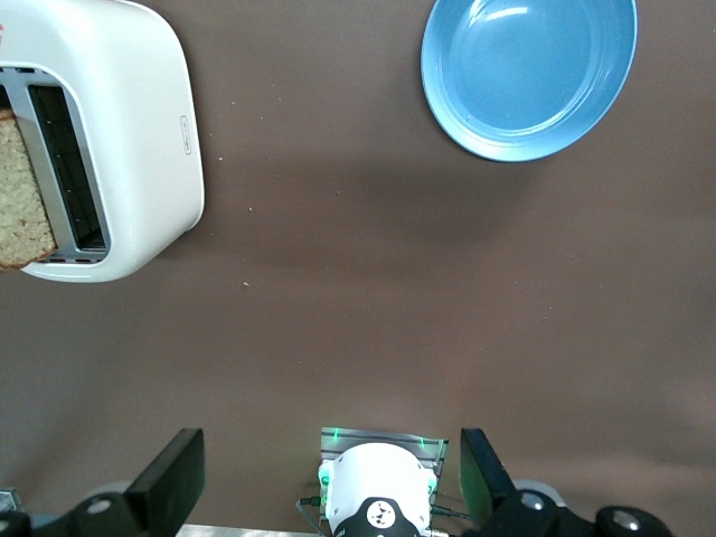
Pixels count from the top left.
Along the tool's pointing axis, how far past the tip is the white toaster at <95, 88> in mm? Leave out the unit. Answer: 158
In image space from the wrist cam, does the gripper go up or down toward the blue plate at <523, 75>? Answer: up
Compared with the jaws, is the white toaster at <95, 88> on the left or the right? Answer: left
Estimate the distance between the fingertips and the brown wholegrain bread slice at <26, 232>. Report lengths in mm. Leave out the unit. Answer: 314
Relative to my fingertips, how far to the side is the blue plate at <523, 75> in mm? Leave out the unit. Use signs: + is left. Answer: -171
